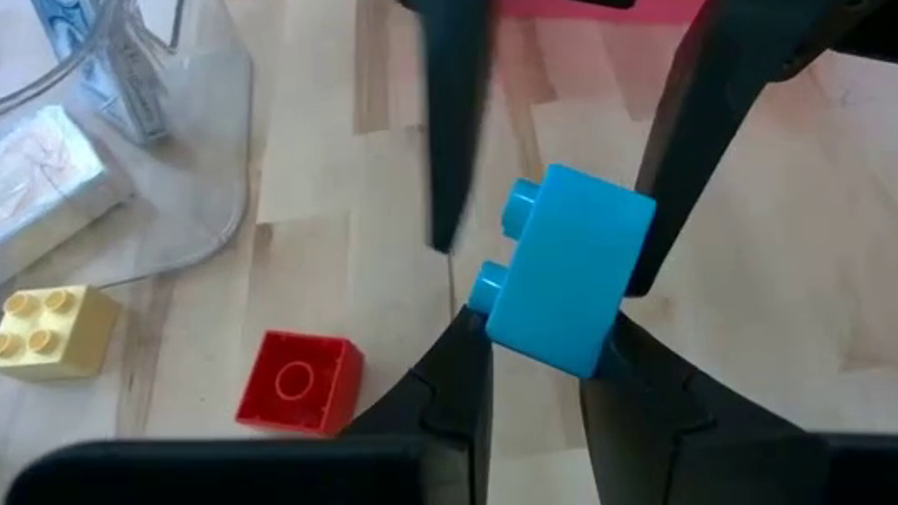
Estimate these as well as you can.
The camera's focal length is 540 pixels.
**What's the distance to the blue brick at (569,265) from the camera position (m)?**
About 0.082 meters.

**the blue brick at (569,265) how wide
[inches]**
roughly 0.7 inches

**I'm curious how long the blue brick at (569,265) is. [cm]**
3.0 centimeters end to end.

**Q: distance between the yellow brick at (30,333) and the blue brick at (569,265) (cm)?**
Looks like 22.0 centimeters.

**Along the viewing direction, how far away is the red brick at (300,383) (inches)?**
I'd say 7.3 inches.

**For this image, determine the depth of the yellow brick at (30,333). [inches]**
Depth: 7.9 inches.

